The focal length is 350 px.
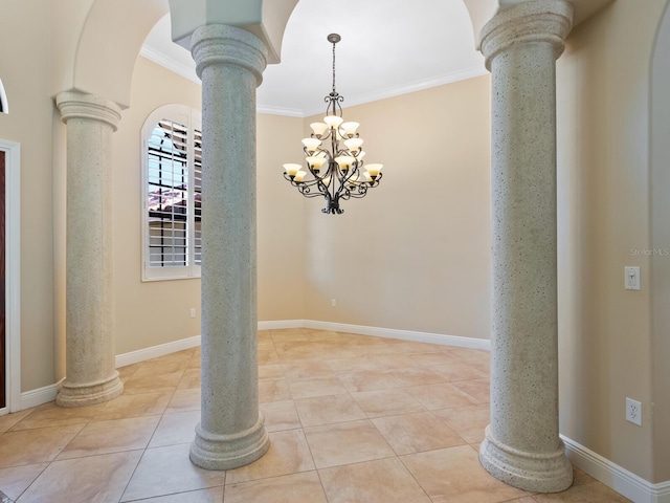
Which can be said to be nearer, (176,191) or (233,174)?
(233,174)

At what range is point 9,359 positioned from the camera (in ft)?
9.13

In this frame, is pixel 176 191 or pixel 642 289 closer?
pixel 642 289

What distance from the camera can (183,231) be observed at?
457 centimetres

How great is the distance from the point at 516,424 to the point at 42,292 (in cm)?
370

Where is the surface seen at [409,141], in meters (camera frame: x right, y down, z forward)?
(1.07, -1.56, 5.00)

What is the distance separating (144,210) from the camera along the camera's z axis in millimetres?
4148

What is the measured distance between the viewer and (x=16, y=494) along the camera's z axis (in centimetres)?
187

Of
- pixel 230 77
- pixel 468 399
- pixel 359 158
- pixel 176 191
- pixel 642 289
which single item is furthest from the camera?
pixel 176 191

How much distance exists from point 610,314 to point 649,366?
0.29 meters

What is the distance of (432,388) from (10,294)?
3663mm

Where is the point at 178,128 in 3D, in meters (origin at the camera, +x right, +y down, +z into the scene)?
(-2.02, -1.59, 4.51)

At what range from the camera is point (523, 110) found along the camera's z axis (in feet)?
6.28

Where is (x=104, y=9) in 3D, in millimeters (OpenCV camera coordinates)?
(-1892, -1978, 2863)

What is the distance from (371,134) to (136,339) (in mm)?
4168

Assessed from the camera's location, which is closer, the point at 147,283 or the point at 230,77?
the point at 230,77

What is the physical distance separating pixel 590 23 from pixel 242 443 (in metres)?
3.19

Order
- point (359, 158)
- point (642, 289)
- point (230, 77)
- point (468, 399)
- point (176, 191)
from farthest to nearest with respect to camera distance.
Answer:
point (176, 191)
point (359, 158)
point (468, 399)
point (230, 77)
point (642, 289)

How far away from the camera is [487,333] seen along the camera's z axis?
450 cm

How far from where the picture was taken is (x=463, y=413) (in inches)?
110

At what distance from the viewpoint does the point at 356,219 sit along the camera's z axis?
17.6 ft

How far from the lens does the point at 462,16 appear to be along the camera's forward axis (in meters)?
3.46

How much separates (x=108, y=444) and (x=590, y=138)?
11.7 ft
